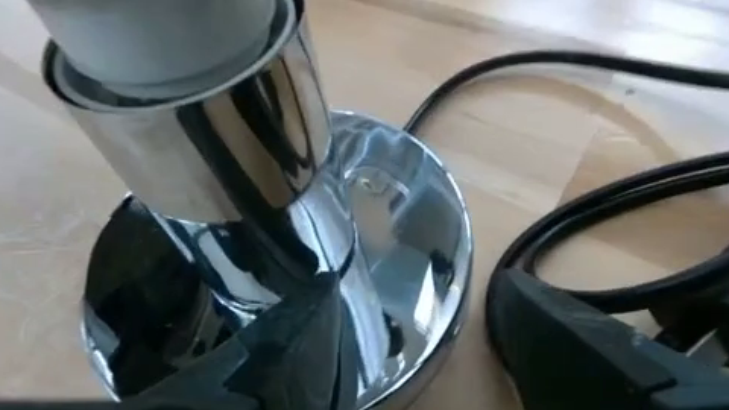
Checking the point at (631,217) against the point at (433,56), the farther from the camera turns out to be the point at (433,56).
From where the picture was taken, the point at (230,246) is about 9.7 cm away.
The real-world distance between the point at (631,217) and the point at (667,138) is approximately 3.7 cm.
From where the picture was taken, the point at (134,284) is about 12.3 cm away.
